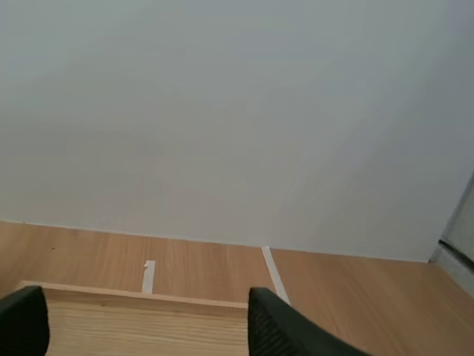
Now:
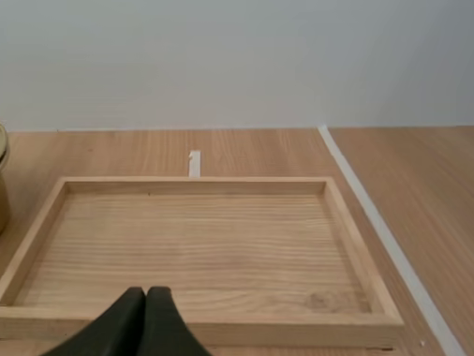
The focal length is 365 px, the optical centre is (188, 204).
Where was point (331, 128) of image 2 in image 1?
[272, 249]
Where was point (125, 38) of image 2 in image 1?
[100, 156]
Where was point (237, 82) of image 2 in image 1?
[194, 203]
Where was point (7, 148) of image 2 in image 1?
out of view
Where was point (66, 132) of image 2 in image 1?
[32, 226]
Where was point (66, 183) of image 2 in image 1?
[25, 287]
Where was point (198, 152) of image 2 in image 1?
[153, 262]
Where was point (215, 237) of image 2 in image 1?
out of view
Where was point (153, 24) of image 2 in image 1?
[127, 148]
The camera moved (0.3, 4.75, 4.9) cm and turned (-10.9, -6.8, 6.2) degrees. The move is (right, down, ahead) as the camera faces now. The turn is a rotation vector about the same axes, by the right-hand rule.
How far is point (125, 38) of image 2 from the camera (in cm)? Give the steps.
In image 1: (100, 156)
Lens distortion: small
With the camera's turn undone = (100, 156) rotated by (10.9, 6.8, -6.2) degrees = (134, 93)
Disparity in y = 93 - 38 = 55 px
Pixels from centre = 93 - 204 = -111 px
Depth = (focal length * move down - pixels from centre * move ahead) / disparity = (365 * 4.75 - (-111) * 4.9) / 55 = (1733.75 - (-543.9)) / 55 = 2277.65 / 55 = 41.4 cm
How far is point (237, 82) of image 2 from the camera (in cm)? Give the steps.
In image 1: (194, 203)
Lens distortion: small
With the camera's turn undone = (194, 203) rotated by (10.9, 6.8, -6.2) degrees = (234, 129)
Disparity in y = 129 - 82 = 47 px
Pixels from centre = 129 - 204 = -75 px
Depth = (focal length * move down - pixels from centre * move ahead) / disparity = (365 * 4.75 - (-75) * 4.9) / 47 = (1733.75 - (-367.5)) / 47 = 2101.25 / 47 = 44.7 cm
